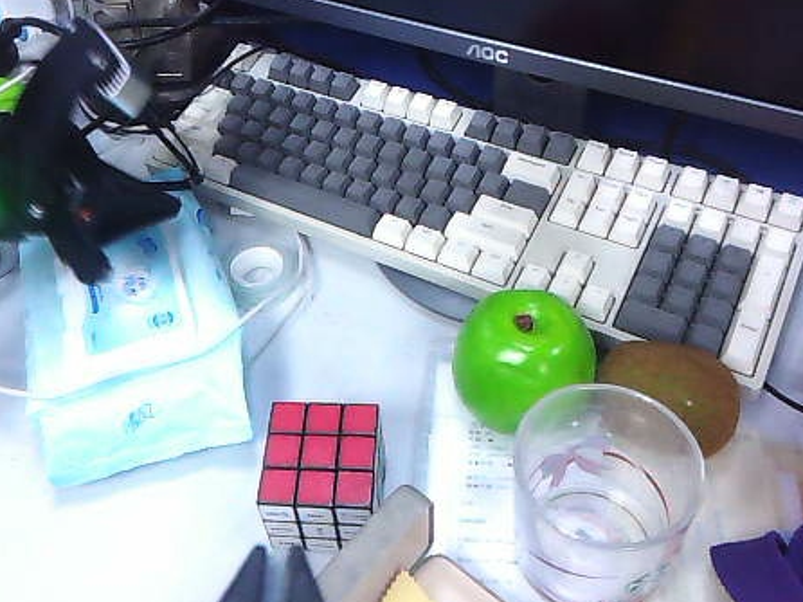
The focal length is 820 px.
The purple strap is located 13.2 in from the end effector's fingertips.
